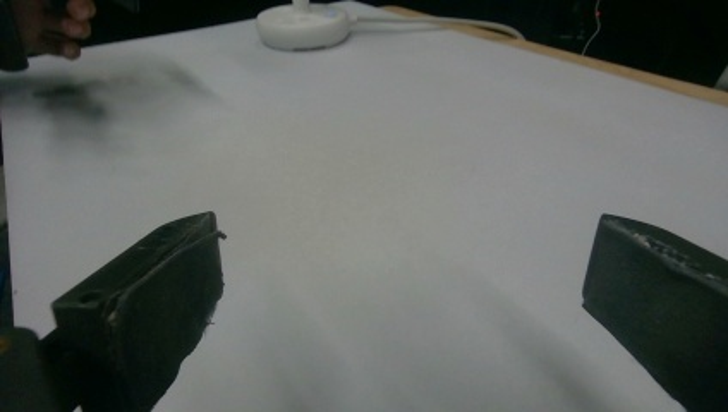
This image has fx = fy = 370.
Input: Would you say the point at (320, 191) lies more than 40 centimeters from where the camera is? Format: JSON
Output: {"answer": false}
